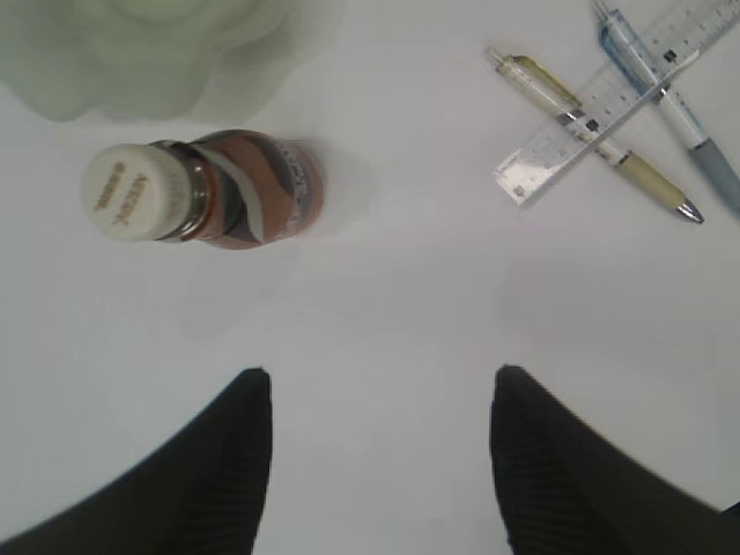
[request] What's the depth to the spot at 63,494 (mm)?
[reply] 400 mm
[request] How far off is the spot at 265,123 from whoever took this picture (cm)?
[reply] 34.3 cm
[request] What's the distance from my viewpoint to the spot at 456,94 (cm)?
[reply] 32.2 cm
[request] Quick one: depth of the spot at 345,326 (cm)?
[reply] 35.0 cm
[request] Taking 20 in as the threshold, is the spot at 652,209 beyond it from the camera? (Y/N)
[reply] N
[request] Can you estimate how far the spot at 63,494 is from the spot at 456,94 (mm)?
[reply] 376 mm
